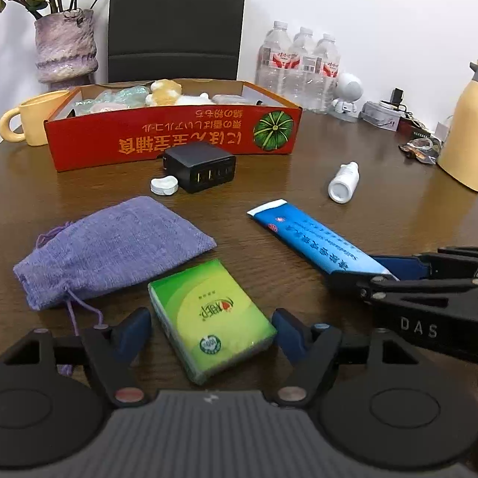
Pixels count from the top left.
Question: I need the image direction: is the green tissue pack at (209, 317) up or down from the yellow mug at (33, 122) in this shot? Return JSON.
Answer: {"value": "down"}

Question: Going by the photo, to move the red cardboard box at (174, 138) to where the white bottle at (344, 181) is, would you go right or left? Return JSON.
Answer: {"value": "right"}

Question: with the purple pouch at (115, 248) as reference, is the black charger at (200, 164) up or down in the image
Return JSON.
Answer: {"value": "up"}

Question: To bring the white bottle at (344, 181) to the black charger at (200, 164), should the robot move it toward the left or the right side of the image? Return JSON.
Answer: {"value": "left"}

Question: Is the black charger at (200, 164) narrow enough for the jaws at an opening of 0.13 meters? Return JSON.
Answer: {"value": true}

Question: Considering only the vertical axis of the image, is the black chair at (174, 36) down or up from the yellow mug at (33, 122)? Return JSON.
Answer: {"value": "up"}

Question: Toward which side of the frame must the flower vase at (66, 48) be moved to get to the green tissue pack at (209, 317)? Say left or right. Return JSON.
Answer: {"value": "right"}

